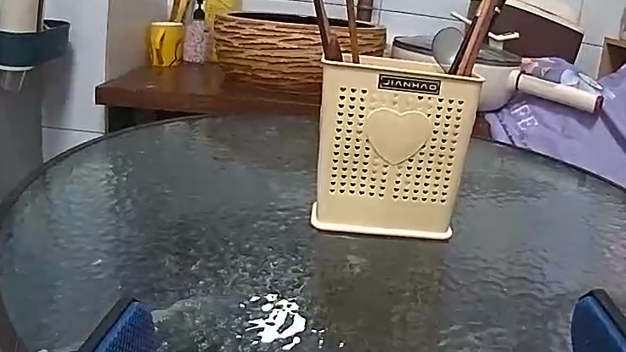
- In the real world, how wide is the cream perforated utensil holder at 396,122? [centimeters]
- Around 13 cm across.
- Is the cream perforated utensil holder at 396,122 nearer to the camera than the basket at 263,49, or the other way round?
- The cream perforated utensil holder, it seems.
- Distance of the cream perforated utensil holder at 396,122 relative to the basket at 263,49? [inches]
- I'd say 24 in.
